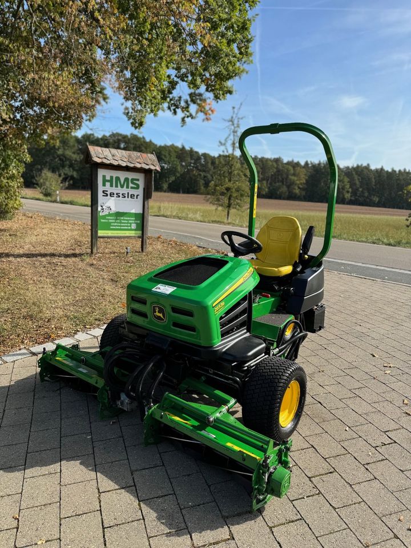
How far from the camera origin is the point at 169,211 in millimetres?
23922

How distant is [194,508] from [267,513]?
1.32 feet

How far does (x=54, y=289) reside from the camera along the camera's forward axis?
5.77 metres

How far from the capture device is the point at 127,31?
750cm

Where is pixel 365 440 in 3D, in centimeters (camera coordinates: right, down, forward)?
(116, 121, 281)

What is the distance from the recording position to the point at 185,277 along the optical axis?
9.08ft

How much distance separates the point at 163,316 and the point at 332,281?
6.03 metres

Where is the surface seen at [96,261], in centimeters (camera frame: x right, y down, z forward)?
(-218, -26, 770)

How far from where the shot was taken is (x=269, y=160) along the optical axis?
70688 mm

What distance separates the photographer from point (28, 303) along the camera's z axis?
505 centimetres

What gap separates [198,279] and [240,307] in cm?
37

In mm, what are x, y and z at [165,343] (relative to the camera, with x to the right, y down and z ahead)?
(-268, 465, 2572)

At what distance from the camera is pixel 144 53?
7855 millimetres

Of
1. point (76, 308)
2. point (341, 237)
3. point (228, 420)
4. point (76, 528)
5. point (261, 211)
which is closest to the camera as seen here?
point (76, 528)

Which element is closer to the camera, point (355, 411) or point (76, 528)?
point (76, 528)

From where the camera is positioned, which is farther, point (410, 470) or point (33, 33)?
point (33, 33)

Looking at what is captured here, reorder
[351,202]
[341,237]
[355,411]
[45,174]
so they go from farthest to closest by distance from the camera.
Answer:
1. [351,202]
2. [45,174]
3. [341,237]
4. [355,411]

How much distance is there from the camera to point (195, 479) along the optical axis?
7.66 feet

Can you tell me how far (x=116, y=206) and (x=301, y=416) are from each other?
6.51 meters

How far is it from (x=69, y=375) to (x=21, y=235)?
7.93 meters

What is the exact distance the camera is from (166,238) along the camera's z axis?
1151cm

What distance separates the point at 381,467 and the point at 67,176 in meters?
63.9

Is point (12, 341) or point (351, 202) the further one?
point (351, 202)
